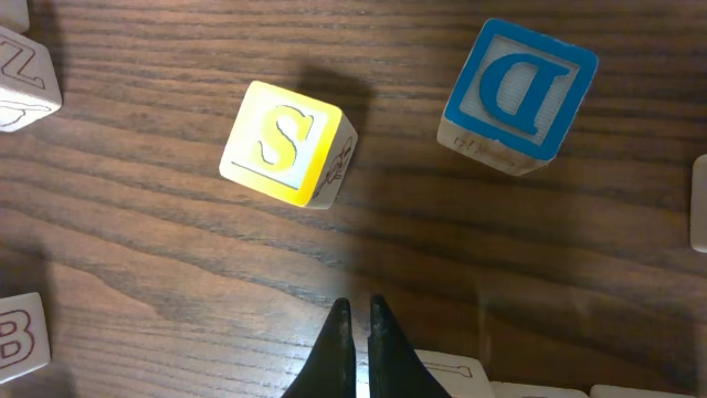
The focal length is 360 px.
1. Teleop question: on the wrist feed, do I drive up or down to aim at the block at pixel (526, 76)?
up
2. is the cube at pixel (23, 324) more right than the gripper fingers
no
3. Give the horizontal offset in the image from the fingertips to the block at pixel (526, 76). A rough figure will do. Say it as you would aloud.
right by five centimetres
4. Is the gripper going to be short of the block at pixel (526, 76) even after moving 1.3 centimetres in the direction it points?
yes
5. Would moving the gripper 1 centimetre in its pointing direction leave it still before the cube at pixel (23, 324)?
yes
